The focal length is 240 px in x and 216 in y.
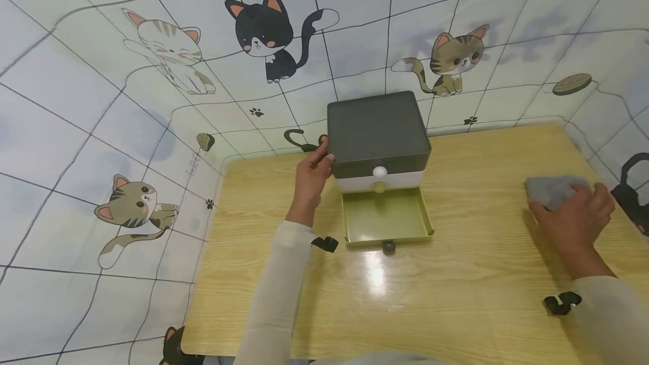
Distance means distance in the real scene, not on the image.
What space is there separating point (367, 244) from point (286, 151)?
414 mm

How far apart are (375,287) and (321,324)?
146mm

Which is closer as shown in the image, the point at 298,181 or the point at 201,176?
the point at 298,181

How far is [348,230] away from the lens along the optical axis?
608 mm

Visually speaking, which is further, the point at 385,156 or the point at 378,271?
the point at 378,271

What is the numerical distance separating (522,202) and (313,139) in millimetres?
557

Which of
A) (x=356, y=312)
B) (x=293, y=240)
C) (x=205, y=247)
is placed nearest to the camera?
(x=293, y=240)

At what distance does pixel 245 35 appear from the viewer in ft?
1.440

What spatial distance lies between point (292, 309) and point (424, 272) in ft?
1.016

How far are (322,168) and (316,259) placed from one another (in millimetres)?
279

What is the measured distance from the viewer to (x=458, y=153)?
2.144 ft

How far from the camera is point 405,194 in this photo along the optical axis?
2.101ft

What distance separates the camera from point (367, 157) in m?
0.478

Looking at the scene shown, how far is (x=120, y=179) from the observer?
1.481ft

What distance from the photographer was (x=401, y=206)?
62.3 cm

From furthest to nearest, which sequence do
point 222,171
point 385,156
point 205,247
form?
point 222,171, point 205,247, point 385,156

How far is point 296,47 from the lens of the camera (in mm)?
471

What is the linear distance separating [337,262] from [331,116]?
1.270ft

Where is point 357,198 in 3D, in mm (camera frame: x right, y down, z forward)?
(101, 47, 663)

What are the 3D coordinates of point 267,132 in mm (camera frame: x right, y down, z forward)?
(-154, -163, 691)

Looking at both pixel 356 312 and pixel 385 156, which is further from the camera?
pixel 356 312

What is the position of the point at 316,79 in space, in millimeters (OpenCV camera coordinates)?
(-9, -257, 537)

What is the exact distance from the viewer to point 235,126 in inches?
26.07
